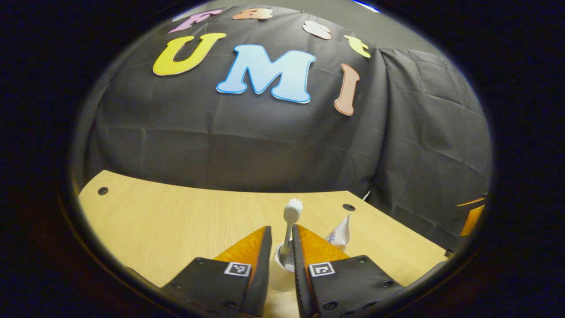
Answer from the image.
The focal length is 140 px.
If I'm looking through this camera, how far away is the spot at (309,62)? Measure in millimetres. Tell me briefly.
The depth of the spot at (309,62) is 515 mm.
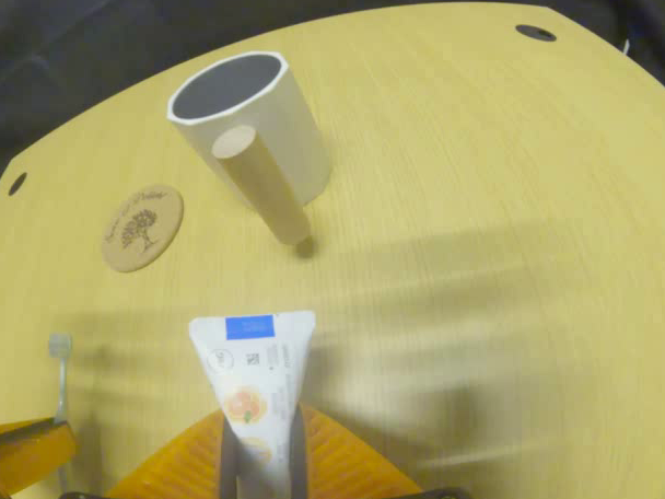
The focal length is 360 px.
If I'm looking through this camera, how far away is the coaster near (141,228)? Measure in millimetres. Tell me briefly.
The depth of the coaster near (141,228) is 256 mm.
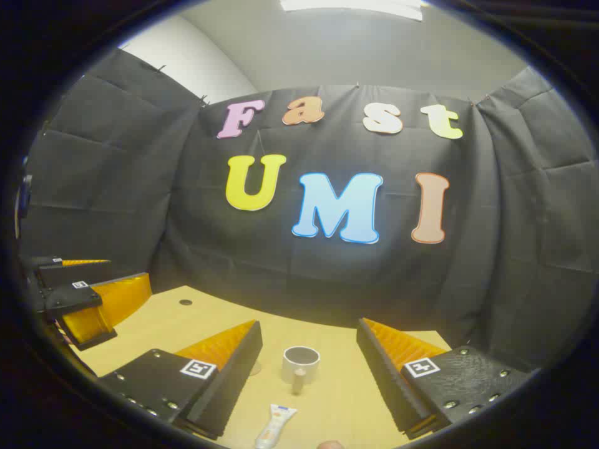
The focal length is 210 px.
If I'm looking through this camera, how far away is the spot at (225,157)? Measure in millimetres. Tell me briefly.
The depth of the spot at (225,157) is 995 mm.
